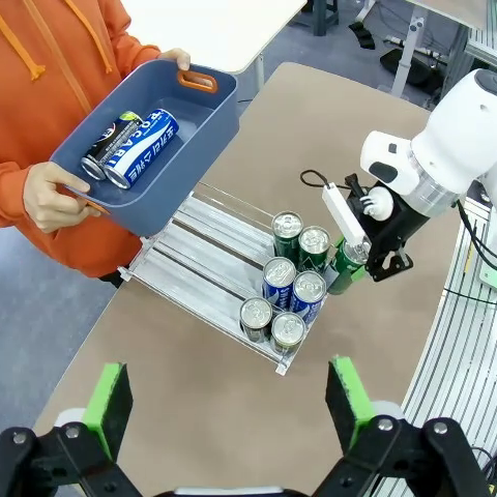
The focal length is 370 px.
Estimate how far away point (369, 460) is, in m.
0.08
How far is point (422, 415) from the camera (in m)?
0.69
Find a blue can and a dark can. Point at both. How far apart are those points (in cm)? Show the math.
Blue can: pixel (135, 155), depth ~ 52.6 cm
Dark can: pixel (93, 163), depth ~ 52.6 cm
Offset in the image plane ~ 6.6 cm
Depth offset = 52.6 - 52.6 = 0.0 cm
Total distance = sqrt(offset in the image plane**2 + depth offset**2) = sqrt(6.6**2 + 0.0**2) = 6.6 cm
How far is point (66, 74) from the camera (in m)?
0.52
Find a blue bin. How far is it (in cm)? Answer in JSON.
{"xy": [164, 82], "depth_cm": 61.0}
